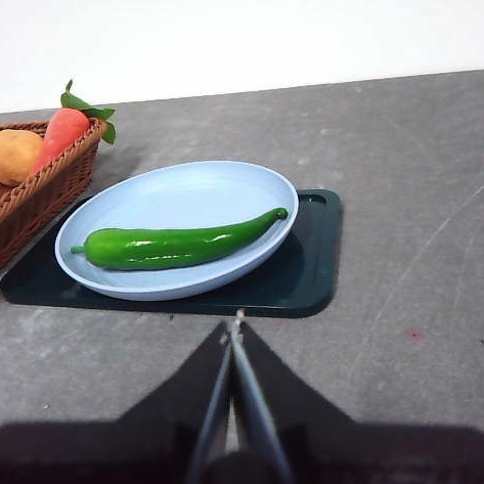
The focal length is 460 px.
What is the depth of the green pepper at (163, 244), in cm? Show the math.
Real size ≈ 13.7 cm
Edges: (84, 254), (263, 233)
Size in pixels = √((263 − 84)² + (254 − 233)²) = 180 px
Depth = focal length × real size ÷ size in pixels = 460 × 13.7 ÷ 180 = 35.0 cm
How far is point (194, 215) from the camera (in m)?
0.415
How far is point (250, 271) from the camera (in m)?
0.340
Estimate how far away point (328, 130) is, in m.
0.551
